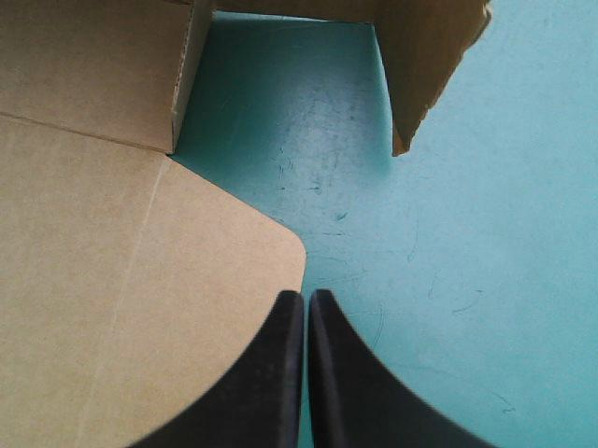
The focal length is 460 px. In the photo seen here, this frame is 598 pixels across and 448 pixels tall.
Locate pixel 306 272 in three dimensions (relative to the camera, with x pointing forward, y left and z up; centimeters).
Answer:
(26.9, -0.5, -4.1)

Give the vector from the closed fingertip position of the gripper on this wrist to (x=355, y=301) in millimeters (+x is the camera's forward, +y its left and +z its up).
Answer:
(144, -32, -25)

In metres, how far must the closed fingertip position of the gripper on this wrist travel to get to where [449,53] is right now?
0.14

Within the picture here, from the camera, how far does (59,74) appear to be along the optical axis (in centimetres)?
28.8

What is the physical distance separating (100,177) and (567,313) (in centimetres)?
28.3

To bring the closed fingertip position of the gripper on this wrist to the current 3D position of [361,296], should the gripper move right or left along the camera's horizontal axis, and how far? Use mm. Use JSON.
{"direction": "right", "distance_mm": 35}

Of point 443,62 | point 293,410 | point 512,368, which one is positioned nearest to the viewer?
point 293,410

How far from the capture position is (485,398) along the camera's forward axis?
25.7 cm

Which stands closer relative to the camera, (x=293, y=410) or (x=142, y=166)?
(x=293, y=410)

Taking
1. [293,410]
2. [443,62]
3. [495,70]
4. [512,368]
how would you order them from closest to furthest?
[293,410], [443,62], [512,368], [495,70]

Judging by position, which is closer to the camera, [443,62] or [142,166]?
[443,62]

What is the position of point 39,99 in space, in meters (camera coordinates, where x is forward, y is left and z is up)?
(0.284, 0.157, 0.063)

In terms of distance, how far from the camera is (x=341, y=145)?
11.19 inches

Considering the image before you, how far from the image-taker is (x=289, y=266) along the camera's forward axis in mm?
269

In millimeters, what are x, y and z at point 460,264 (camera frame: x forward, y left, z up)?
(271, -95, -36)

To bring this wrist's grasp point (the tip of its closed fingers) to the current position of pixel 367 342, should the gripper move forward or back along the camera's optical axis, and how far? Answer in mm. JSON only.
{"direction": "forward", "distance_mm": 140}

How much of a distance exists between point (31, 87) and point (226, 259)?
0.16 metres

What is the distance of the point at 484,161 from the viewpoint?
28.3 centimetres

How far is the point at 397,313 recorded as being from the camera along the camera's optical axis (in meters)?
0.27

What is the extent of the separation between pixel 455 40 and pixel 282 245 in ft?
0.47

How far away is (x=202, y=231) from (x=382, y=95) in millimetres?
139

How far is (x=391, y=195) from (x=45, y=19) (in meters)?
0.24

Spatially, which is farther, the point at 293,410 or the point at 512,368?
the point at 512,368

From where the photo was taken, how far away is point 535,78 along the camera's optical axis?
293 mm

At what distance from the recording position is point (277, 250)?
10.67 inches

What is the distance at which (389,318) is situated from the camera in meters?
0.26

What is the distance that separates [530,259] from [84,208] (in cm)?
26.3
